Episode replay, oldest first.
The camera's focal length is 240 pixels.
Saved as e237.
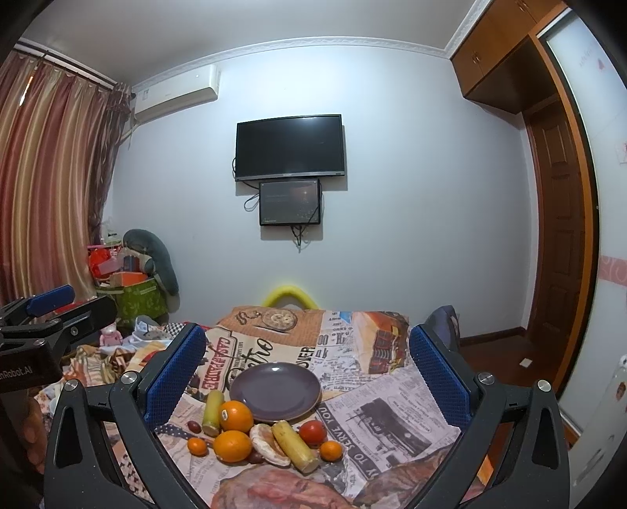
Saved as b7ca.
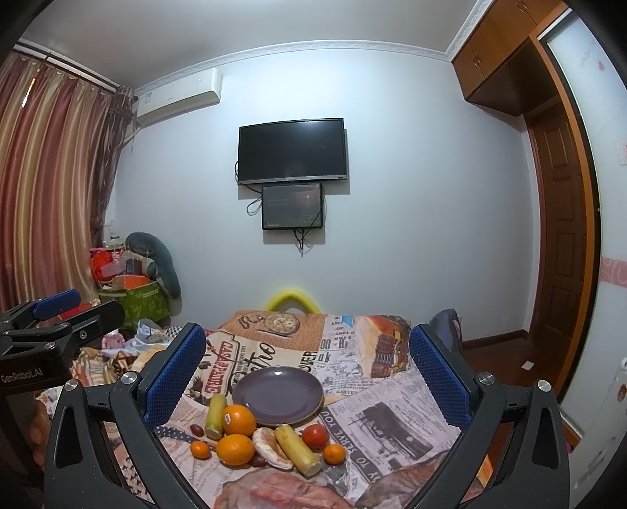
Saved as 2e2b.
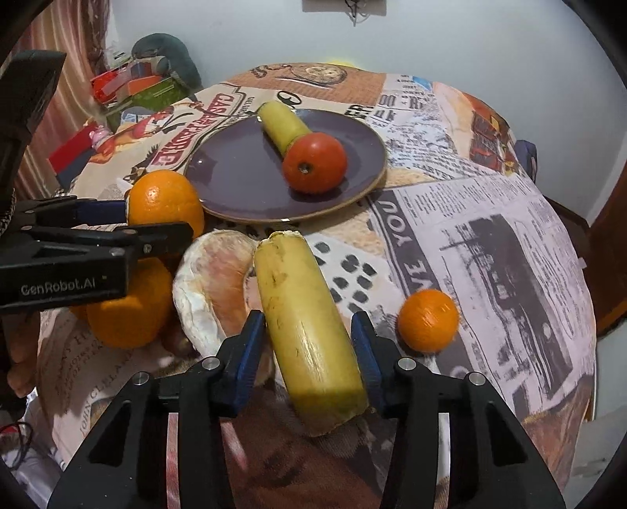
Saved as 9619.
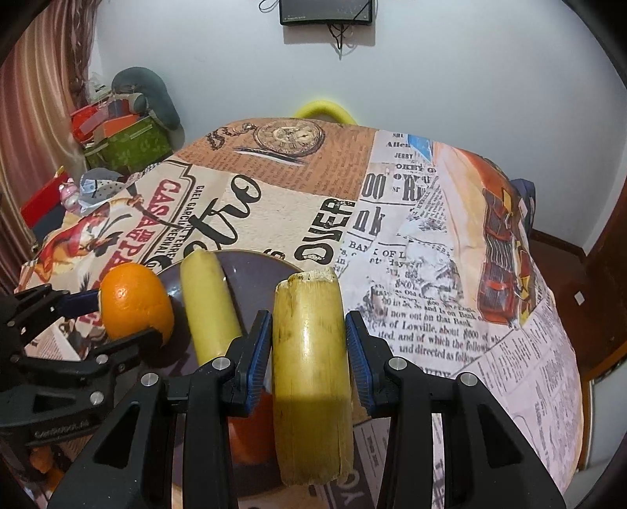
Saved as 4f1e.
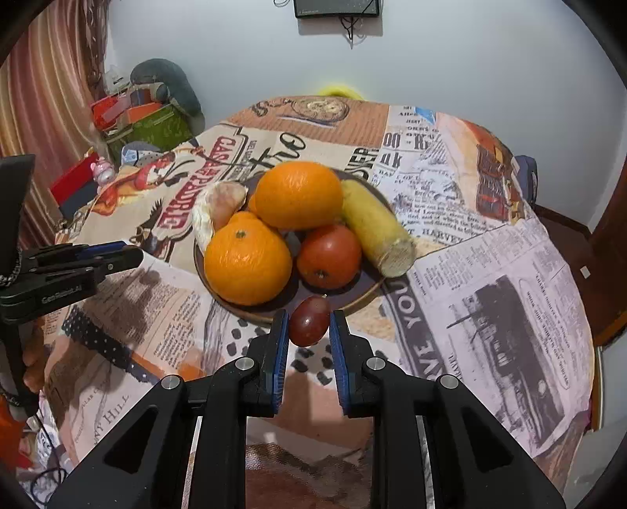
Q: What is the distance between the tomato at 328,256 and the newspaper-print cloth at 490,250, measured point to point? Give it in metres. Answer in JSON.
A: {"value_m": 0.18}
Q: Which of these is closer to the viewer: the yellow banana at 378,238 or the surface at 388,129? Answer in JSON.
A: {"value": "yellow banana at 378,238"}
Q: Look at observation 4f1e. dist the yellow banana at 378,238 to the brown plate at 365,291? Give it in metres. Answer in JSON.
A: {"value_m": 0.04}
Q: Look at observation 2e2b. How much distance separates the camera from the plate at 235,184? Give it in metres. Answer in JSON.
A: {"value_m": 0.20}
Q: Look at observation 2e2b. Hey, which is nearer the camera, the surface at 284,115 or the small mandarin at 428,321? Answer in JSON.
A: {"value": "small mandarin at 428,321"}
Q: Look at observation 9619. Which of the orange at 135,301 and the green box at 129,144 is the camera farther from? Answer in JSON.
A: {"value": "green box"}
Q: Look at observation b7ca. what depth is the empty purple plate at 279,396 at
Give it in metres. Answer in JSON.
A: {"value_m": 0.47}
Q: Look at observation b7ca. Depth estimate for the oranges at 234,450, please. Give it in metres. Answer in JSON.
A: {"value_m": 0.27}
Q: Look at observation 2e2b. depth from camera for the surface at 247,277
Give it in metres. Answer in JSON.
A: {"value_m": 0.15}
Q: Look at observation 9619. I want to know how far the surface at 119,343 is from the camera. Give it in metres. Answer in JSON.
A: {"value_m": 0.10}
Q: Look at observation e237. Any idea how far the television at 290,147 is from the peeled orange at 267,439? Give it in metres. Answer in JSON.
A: {"value_m": 1.53}
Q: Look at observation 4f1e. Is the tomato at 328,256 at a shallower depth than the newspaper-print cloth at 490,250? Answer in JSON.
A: {"value": true}
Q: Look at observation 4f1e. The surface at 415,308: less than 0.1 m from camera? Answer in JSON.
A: {"value": false}
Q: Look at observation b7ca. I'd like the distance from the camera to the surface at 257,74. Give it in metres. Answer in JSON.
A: {"value_m": 1.49}
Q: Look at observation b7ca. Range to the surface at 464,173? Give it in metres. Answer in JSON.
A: {"value_m": 1.43}
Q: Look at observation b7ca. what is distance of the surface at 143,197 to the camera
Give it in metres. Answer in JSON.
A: {"value_m": 1.68}
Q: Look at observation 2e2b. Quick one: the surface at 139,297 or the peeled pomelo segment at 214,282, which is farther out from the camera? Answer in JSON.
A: {"value": "peeled pomelo segment at 214,282"}
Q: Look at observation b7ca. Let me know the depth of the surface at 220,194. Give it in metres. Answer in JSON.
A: {"value_m": 1.62}
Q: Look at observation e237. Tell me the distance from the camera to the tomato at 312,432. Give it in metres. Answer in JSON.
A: {"value_m": 0.33}
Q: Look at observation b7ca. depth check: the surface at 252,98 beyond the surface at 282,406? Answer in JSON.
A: {"value": true}
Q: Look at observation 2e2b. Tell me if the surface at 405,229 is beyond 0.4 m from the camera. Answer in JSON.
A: {"value": false}
